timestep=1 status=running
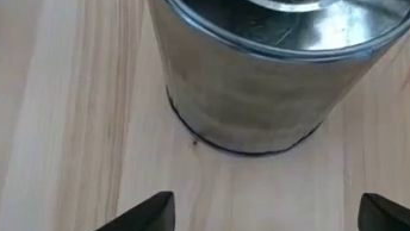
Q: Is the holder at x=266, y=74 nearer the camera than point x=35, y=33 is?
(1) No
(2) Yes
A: 2
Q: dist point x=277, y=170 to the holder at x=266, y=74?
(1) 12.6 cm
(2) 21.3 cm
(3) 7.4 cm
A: 3
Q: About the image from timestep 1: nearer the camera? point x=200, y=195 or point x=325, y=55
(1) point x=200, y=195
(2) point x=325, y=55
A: 2
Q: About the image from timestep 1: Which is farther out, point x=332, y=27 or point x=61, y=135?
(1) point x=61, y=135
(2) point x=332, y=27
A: 1
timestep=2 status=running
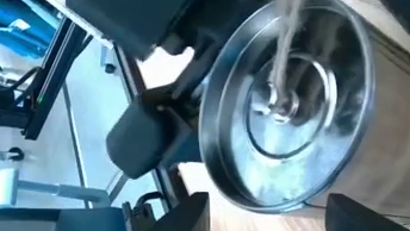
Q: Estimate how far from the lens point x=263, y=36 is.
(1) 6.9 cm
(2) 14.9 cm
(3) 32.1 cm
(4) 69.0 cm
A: 2
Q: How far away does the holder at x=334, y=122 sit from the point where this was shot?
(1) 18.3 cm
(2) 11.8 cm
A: 2
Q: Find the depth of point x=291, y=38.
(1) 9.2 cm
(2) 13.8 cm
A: 2
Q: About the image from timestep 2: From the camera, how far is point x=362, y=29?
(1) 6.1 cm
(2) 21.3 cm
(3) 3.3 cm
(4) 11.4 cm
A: 4
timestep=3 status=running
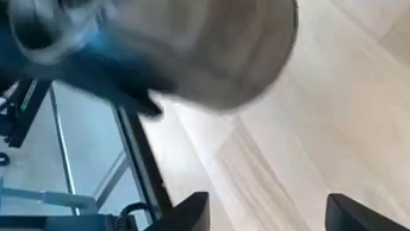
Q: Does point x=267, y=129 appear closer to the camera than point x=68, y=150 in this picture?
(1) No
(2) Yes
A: 2
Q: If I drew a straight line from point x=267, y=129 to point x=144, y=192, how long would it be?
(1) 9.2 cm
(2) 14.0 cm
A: 2
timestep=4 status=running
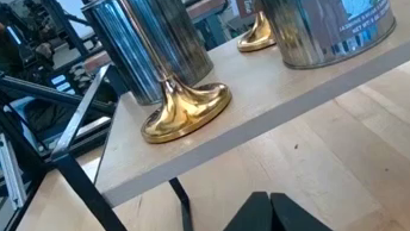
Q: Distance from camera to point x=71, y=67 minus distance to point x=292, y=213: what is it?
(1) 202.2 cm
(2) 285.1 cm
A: 1
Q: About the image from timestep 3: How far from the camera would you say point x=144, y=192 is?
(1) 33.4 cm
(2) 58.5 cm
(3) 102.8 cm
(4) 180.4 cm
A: 1
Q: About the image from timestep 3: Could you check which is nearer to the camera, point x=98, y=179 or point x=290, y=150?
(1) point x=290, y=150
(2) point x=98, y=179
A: 1
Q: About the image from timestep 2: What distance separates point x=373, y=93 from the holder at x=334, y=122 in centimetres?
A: 1.5 cm.
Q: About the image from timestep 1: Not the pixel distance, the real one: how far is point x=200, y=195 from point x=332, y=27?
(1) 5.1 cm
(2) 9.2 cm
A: 2
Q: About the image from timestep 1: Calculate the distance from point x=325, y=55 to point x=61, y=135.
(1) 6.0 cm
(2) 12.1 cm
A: 2
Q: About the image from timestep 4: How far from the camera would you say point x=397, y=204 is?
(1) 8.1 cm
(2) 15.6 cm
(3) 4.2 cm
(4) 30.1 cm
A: 4
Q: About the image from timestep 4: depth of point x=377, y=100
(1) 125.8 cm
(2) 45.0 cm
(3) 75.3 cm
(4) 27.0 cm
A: 2
